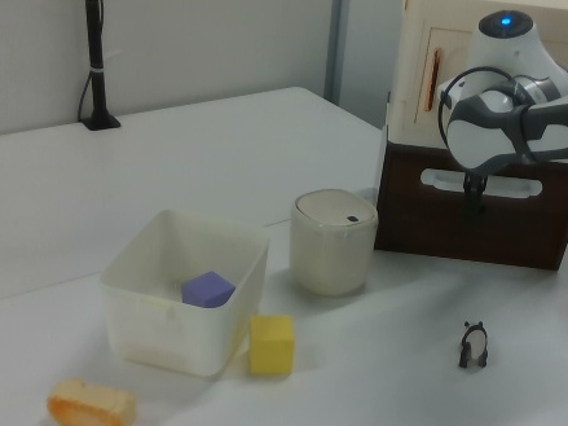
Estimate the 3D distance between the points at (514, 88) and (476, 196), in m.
0.237
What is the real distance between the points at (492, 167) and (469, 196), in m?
0.216
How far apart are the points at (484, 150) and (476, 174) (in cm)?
23.5
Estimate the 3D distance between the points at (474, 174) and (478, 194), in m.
0.034
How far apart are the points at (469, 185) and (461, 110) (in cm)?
22.0
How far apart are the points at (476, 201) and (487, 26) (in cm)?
28.4
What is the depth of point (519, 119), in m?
0.898
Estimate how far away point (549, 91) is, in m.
0.982
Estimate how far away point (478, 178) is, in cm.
119.3
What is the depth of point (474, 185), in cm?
118.7
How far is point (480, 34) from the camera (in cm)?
100.8
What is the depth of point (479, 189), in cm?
118.2
